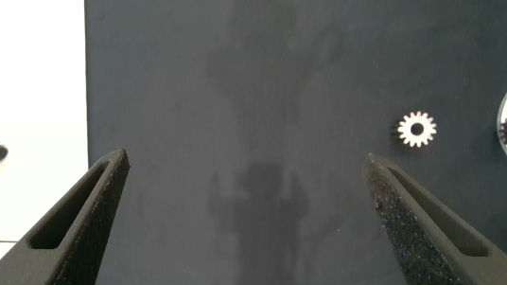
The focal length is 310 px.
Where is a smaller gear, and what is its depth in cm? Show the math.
Pixel: (416, 126)
Opposite edges: (404, 143), (428, 115)
Apparent span = √((428 − 404)² + (143 − 115)²) = 37 px
True span ≈ 4.3 cm
Distance = focal length × true span ÷ apparent span = 310 × 4.3 ÷ 37 = 36.0 cm
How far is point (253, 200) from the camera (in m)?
0.422
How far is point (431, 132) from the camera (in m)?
0.362
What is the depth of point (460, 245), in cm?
8.5
